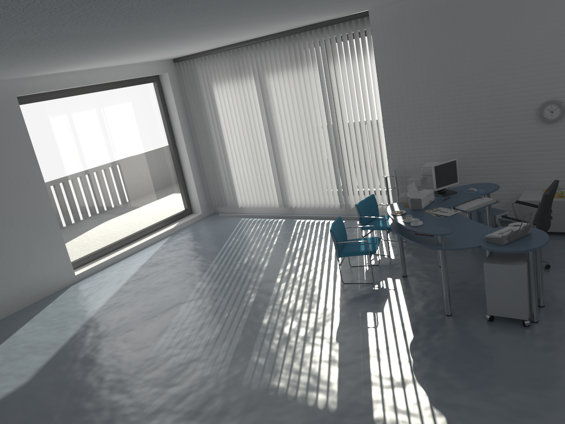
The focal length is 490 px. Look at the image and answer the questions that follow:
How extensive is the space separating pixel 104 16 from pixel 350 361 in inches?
136

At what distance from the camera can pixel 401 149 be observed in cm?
743

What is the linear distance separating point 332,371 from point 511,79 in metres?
4.44

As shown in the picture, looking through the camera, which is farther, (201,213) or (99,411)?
(201,213)

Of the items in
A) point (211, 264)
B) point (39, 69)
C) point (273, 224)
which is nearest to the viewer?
point (39, 69)

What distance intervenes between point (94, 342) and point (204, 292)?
1483 millimetres

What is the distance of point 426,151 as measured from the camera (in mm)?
7230

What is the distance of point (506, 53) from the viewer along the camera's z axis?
622 cm

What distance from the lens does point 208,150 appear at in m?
9.78

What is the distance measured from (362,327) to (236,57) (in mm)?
5576

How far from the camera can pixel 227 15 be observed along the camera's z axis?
15.2 ft

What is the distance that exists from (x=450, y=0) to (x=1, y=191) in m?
6.67

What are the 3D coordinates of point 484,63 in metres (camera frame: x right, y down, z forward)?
(2.65, -1.95, 6.40)

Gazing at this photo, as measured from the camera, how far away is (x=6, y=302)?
23.0 ft

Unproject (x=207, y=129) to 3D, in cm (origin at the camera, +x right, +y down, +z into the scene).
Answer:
(-147, -162, 961)

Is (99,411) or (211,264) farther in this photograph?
(211,264)

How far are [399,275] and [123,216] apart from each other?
535 cm

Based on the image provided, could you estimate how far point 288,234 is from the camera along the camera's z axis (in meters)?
8.18

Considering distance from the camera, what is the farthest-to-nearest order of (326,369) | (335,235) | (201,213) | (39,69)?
(201,213) → (39,69) → (335,235) → (326,369)

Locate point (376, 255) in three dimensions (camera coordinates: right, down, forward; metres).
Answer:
(1.27, 0.59, 6.66)

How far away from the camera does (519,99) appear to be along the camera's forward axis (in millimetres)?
6314

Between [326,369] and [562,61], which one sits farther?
[562,61]

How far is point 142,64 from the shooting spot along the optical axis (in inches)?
350
